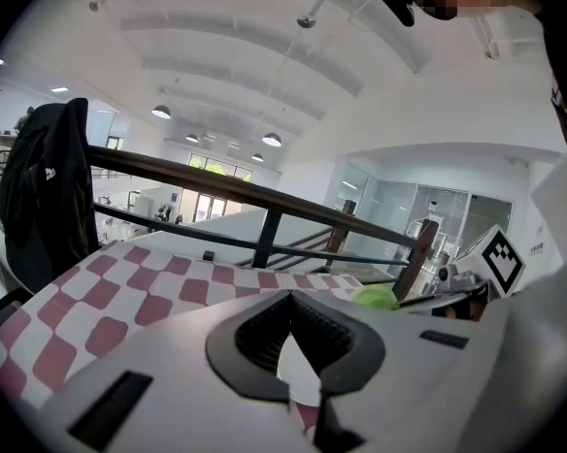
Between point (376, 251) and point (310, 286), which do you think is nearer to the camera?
point (310, 286)

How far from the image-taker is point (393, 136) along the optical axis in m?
1.65

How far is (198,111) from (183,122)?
1309 mm

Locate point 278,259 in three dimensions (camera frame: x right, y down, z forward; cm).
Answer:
(-8.3, 50.6, 221.6)

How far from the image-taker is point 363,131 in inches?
88.22

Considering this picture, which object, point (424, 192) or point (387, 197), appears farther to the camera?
point (387, 197)

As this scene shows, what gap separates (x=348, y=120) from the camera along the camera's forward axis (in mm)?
2691

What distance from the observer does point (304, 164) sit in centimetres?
473.3

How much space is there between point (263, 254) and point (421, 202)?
4137 mm

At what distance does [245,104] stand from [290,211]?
5.29 m

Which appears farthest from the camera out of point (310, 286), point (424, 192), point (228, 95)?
point (228, 95)

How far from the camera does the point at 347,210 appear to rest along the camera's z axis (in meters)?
2.47

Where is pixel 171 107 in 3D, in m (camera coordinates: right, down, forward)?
(-4.440, -4.597, 3.927)

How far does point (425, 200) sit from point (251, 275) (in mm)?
4230

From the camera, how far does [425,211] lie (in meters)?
2.64

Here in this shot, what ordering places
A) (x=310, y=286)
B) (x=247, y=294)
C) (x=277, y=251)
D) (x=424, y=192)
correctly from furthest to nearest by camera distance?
(x=424, y=192) → (x=277, y=251) → (x=310, y=286) → (x=247, y=294)

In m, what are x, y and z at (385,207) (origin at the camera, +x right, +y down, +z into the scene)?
(2.965, -0.550, 3.692)

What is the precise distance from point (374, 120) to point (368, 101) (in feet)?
2.12

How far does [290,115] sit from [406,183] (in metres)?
4.00

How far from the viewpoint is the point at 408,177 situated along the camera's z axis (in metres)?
2.93

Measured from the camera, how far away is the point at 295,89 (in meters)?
2.92

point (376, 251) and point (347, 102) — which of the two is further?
point (376, 251)

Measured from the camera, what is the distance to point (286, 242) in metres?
2.27
